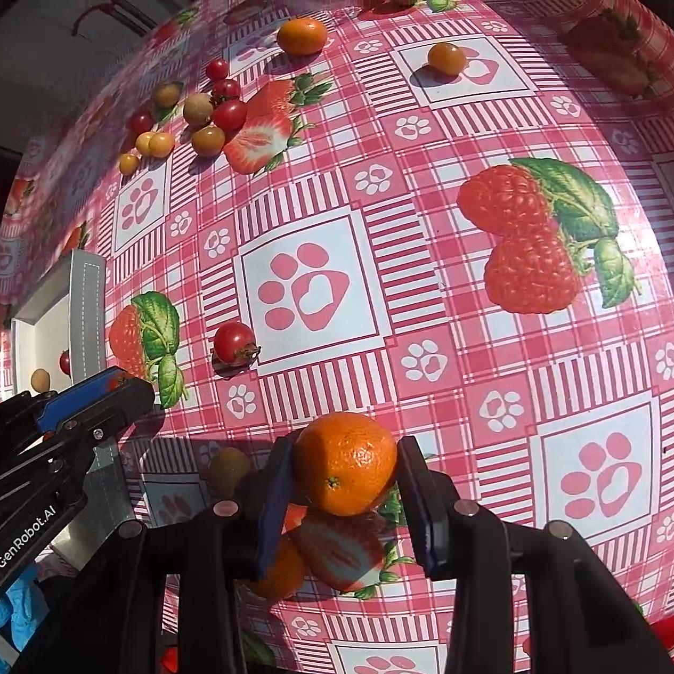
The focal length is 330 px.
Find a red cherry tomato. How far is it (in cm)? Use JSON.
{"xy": [235, 347], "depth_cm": 15.2}
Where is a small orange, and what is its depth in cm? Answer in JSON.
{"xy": [285, 576], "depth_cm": 13.8}
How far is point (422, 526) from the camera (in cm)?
7.2
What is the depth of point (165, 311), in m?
0.19
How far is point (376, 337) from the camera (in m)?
0.15
